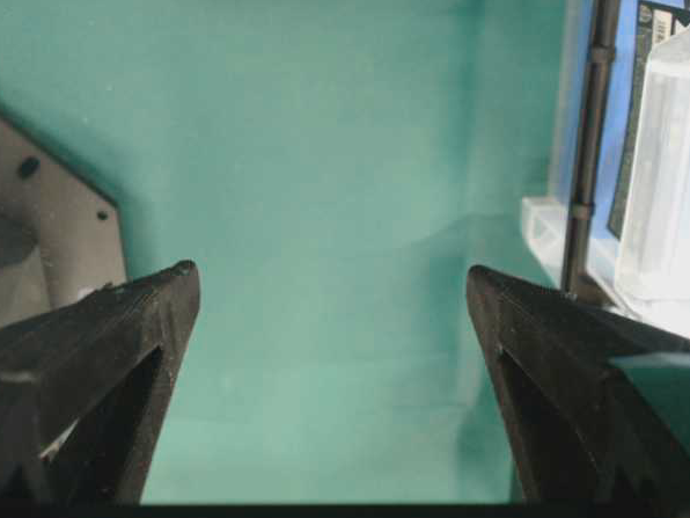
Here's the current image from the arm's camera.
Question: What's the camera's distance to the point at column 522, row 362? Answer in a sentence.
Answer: Along the camera's viewing axis, the point at column 522, row 362 is 12.5 centimetres out.

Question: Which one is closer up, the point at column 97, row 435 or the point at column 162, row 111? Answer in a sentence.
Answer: Of the point at column 162, row 111 and the point at column 97, row 435, the one nearer the lens is the point at column 97, row 435.

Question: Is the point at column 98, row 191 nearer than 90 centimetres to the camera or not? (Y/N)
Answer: Y

